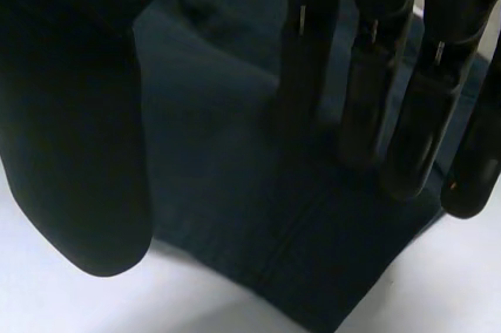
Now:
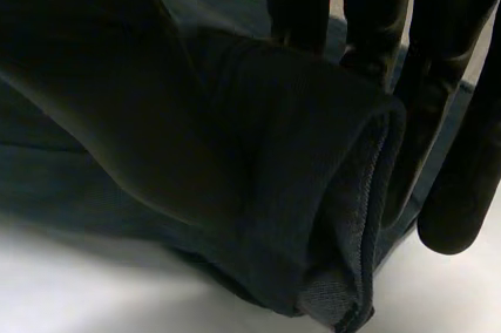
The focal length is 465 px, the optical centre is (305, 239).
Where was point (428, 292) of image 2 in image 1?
[463, 255]
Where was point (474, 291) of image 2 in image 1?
[498, 257]
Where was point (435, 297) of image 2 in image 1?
[468, 259]
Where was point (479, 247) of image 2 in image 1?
out of view
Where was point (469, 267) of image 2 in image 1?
[498, 238]
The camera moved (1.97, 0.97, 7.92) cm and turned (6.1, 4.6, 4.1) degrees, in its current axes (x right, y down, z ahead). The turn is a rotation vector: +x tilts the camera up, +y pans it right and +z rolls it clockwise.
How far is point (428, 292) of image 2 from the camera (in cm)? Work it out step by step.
Match in image 1: (463, 255)
Lens distortion: small
Without the rotation = (463, 255) rotated by (-6.1, -4.6, -4.1) degrees = (426, 294)
Disparity in x = 426 - 428 = -2 px, too small to triangulate
Estimated depth ~ 21.3 cm
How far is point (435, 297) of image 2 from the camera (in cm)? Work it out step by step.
Match in image 1: (468, 259)
Lens distortion: small
Without the rotation = (468, 259) rotated by (-6.1, -4.6, -4.1) degrees = (431, 298)
Disparity in x = 431 - 435 = -4 px, too small to triangulate
Estimated depth ~ 21.2 cm
